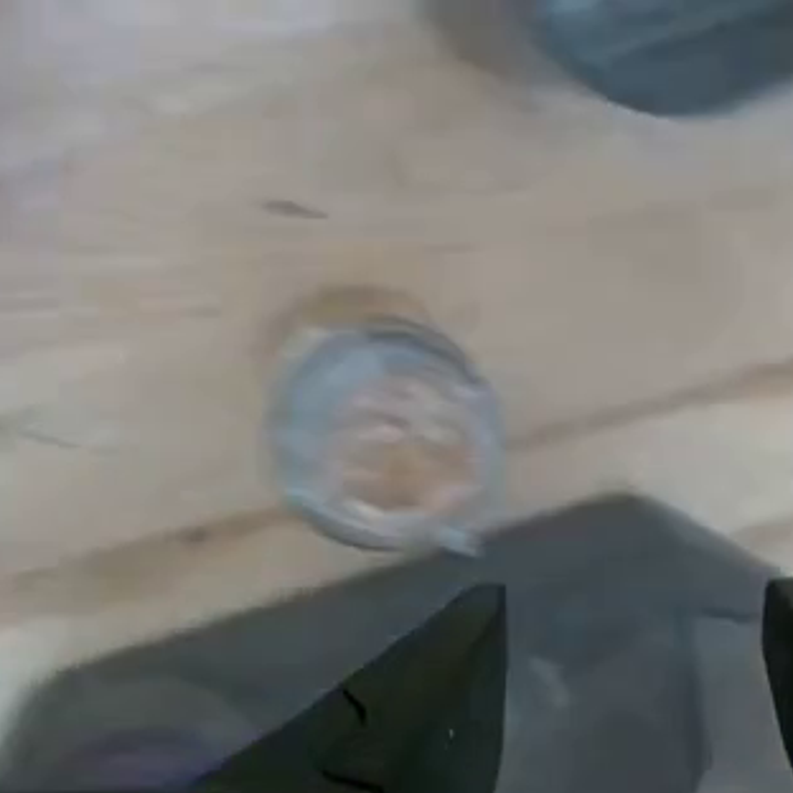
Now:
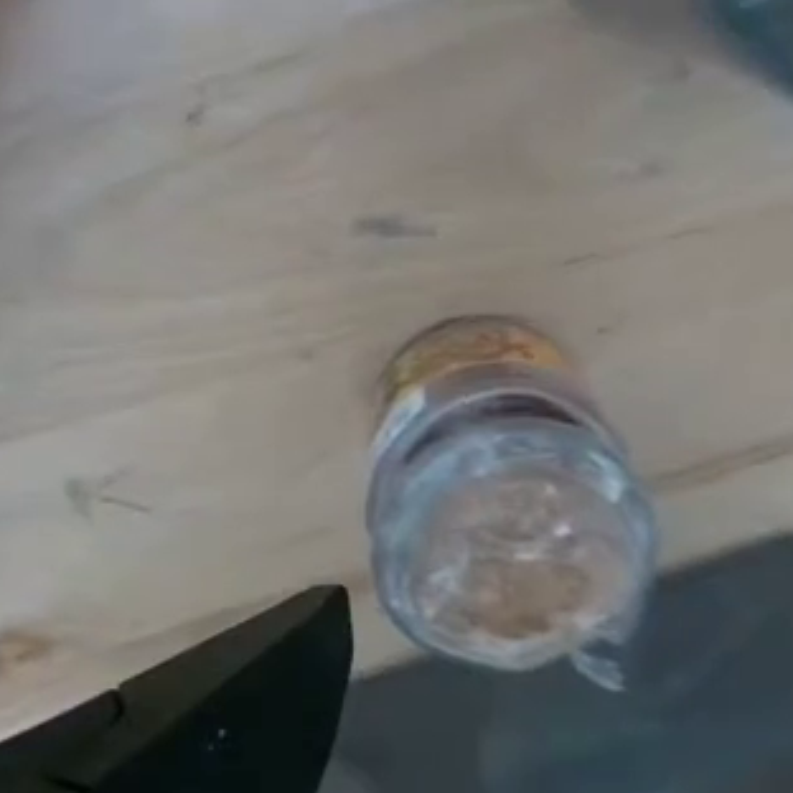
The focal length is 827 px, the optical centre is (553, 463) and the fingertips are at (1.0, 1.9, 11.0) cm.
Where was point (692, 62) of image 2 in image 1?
[535, 93]
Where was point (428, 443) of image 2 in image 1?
[326, 359]
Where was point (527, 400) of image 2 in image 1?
[404, 332]
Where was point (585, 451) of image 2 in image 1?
[450, 368]
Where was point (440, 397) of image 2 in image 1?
[333, 333]
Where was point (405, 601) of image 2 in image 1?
[307, 487]
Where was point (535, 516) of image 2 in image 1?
[411, 406]
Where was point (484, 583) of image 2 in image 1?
[370, 464]
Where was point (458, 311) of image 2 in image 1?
[343, 284]
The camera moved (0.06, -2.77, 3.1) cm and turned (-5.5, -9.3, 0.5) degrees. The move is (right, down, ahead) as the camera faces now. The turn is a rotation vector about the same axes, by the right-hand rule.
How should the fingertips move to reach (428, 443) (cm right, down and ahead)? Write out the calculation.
Same point in image 1: (326, 359)
Lens distortion: small
Corrected for the turn = (326, 359) rotated by (5.5, 9.3, -0.5) degrees = (462, 283)
Parallax in y = 283 − 443 = -160 px
Pixels from centre = 283 − 463 = -180 px
Depth = (focal length × move down − pixels from centre × move ahead) ÷ parallax = (827 × (-2.77) − (-180) × 3.1) ÷ (-160) = (-2290.79 − (-558)) ÷ (-160) = -1732.79 ÷ (-160) = 10.8 cm
Right of the camera = (x − centre x) × depth ÷ focal length = (428 − 553) × 10.8 ÷ 827 = -1.6 cm
Down from the camera = (y − centre y) × depth ÷ focal length = (443 − 463) × 10.8 ÷ 827 = -0.3 cm
From the fingertips = (right, down, depth) − fingertips = (-1.6, -0.3, 10.8) − (1.0, 1.9, 11.0) = (-2.6, -2.2, -0.2) cm
Is that point where the fingertips would close? no
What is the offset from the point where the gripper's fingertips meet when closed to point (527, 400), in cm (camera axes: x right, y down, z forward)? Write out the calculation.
Same point in image 1: (404, 332)
Lens distortion: small
Corrected for the turn = (404, 332) rotated by (5.5, 9.3, -0.5) degrees = (537, 252)
Parallax in y = 252 − 400 = -148 px
Pixels from centre = 252 − 463 = -211 px
Depth = (focal length × move down − pixels from centre × move ahead) ÷ parallax = (827 × (-2.77) − (-211) × 3.1) ÷ (-148) = (-2290.79 − (-654.1)) ÷ (-148) = -1636.69 ÷ (-148) = 11.1 cm
Right of the camera = (x − centre x) × depth ÷ focal length = (527 − 553) × 11.1 ÷ 827 = -0.3 cm
Down from the camera = (y − centre y) × depth ÷ focal length = (400 − 463) × 11.1 ÷ 827 = -0.8 cm
From the fingertips = (right, down, depth) − fingertips = (-0.3, -0.8, 11.1) − (1.0, 1.9, 11.0) = (-1.3, -2.7, 0.1) cm
Is that point where the fingertips would close? no
